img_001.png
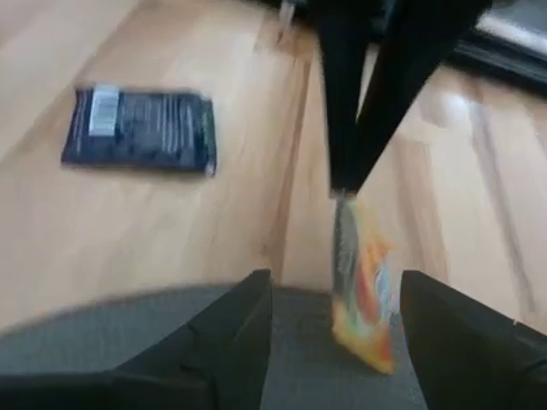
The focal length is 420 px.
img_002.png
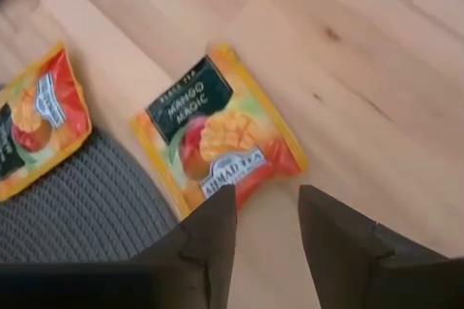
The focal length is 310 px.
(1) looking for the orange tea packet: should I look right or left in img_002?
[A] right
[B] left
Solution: B
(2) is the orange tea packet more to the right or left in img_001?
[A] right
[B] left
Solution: A
